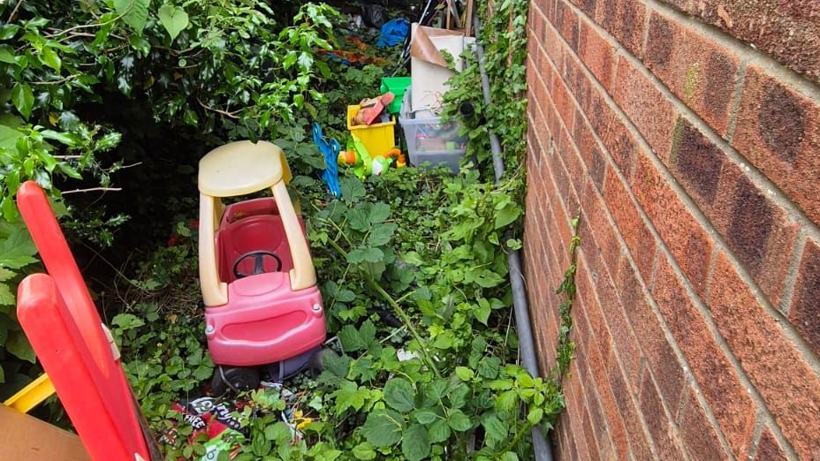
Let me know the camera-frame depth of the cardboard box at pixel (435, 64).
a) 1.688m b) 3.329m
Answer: b
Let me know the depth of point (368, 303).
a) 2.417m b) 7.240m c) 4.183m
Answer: a
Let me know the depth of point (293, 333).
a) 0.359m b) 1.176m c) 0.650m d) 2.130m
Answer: d
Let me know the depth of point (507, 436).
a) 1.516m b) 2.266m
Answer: a
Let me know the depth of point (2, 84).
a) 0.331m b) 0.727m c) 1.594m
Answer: c
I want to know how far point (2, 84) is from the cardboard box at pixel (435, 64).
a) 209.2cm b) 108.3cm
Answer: a
